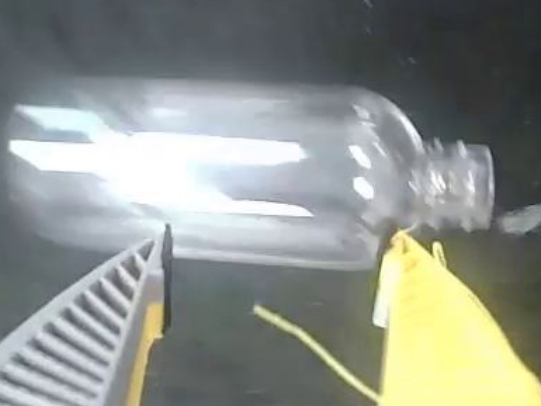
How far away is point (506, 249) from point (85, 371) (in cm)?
12.6

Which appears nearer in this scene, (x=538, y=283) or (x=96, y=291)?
(x=96, y=291)

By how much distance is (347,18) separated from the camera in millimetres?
176

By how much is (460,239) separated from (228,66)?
0.082 meters

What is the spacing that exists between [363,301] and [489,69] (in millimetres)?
74

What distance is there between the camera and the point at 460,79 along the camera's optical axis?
17.3 centimetres

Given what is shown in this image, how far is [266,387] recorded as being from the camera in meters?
0.208

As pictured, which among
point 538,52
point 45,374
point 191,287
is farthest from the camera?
point 191,287

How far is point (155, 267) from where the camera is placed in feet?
0.389

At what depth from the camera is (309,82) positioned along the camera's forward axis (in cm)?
18.2

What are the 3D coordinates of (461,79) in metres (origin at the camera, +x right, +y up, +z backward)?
(0.051, 0.033, -0.172)

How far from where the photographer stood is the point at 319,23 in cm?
17.8

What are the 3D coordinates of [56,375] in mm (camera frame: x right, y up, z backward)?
(-31, -25, -93)

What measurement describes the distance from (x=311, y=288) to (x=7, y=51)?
12.4 centimetres

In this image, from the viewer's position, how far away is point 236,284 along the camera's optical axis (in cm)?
20.2

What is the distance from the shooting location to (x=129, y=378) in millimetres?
103

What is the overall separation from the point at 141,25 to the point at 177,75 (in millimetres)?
19

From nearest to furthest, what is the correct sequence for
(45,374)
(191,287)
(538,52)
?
1. (45,374)
2. (538,52)
3. (191,287)

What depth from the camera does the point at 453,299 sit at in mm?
112

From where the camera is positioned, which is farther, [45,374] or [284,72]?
[284,72]

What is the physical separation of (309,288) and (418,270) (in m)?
0.076

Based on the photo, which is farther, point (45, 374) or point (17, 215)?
point (17, 215)

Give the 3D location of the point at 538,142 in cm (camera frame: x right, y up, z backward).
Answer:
(7.0, 1.6, -17.2)
